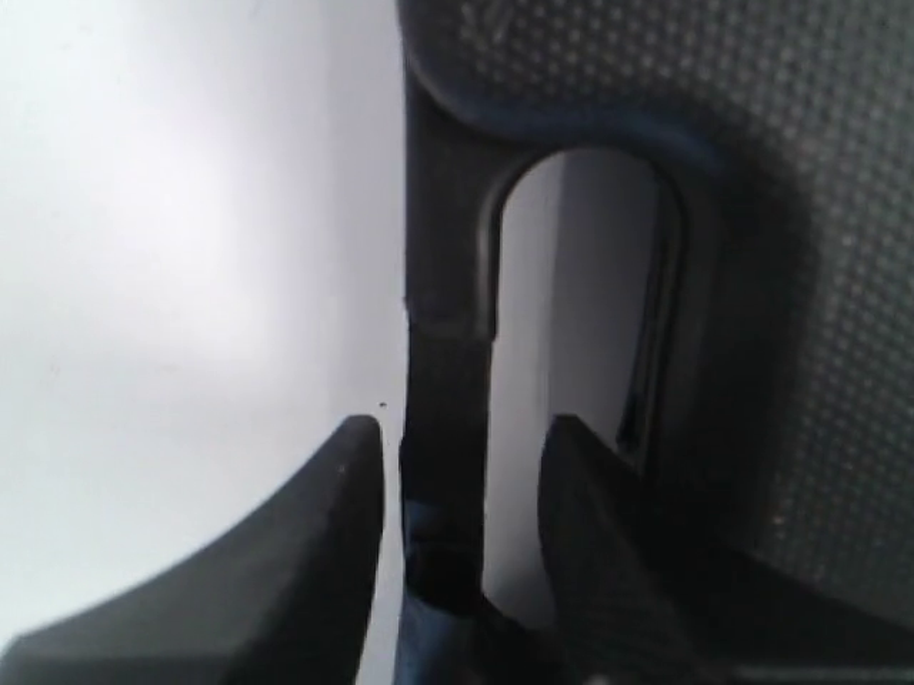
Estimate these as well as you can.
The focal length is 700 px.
Suppose a toss meant for the textured case lid at 801,213 hit the handle bar at 444,286 instead. Did it go wide to the right or left of the target, as seen by the camera?
[a] left
[b] right
[a] left
Is it accurate to tell a viewer of this photo that the textured case lid at 801,213 sits on the right side of the handle bar at 444,286?
[a] yes
[b] no
[a] yes
